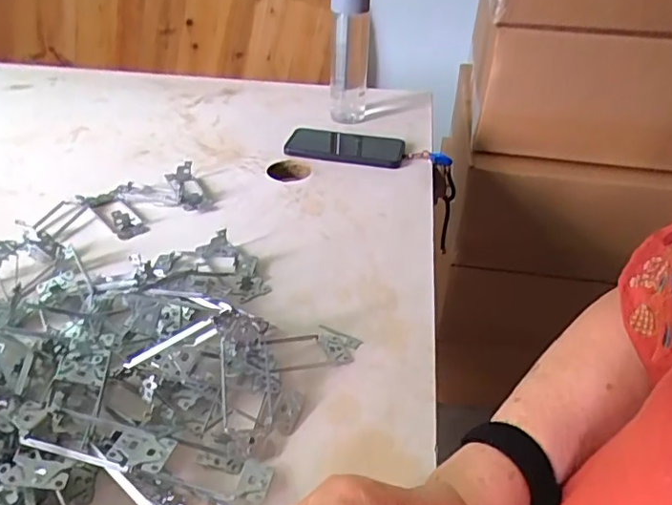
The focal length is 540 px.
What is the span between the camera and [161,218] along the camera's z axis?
23.94 inches

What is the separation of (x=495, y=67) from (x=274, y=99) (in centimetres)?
35.9

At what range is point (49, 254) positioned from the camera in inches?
21.21

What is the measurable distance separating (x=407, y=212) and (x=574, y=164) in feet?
1.285

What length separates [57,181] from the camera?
66.3cm

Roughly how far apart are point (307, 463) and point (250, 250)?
0.251 meters

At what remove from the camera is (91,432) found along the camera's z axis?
36.4 cm

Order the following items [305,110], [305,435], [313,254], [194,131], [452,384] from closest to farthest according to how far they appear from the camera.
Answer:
1. [305,435]
2. [313,254]
3. [194,131]
4. [305,110]
5. [452,384]

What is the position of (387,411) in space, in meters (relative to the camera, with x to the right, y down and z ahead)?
(0.040, 0.125, 0.423)

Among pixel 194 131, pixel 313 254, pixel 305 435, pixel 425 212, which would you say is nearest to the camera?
pixel 305 435

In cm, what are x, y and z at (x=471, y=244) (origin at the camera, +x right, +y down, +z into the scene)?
(25.2, -1.4, 101.4)

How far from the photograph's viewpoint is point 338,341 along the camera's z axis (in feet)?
1.554

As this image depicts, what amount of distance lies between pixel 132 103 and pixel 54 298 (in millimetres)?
474

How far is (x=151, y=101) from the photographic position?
859 mm

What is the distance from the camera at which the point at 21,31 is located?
155.9 cm

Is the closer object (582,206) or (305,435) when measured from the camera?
(305,435)

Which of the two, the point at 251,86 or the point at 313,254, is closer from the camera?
the point at 313,254

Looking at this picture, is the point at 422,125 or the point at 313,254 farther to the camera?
the point at 422,125

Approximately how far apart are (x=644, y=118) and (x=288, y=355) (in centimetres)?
71.2

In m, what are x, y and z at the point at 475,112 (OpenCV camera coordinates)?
(0.255, -0.256, 0.990)

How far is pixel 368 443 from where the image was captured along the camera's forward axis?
40.1cm

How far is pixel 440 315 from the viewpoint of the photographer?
1164 millimetres
